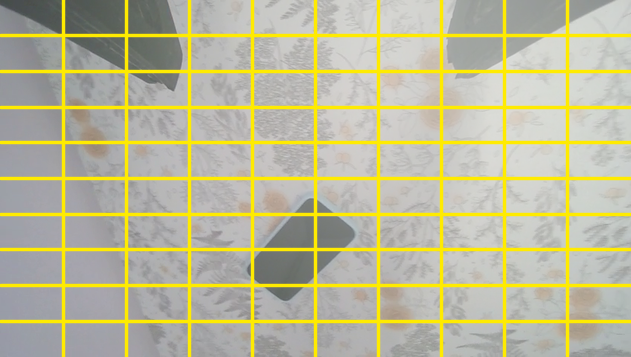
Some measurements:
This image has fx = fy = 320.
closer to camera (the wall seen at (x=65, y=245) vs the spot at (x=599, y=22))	the spot at (x=599, y=22)
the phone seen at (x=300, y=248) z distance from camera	0.374 m
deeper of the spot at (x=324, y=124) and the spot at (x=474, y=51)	the spot at (x=324, y=124)
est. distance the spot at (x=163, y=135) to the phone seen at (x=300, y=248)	0.208 m
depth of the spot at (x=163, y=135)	0.372 m
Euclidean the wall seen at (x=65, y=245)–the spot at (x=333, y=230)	0.338 m
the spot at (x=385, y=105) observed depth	0.308 m
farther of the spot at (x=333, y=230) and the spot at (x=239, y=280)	the spot at (x=239, y=280)
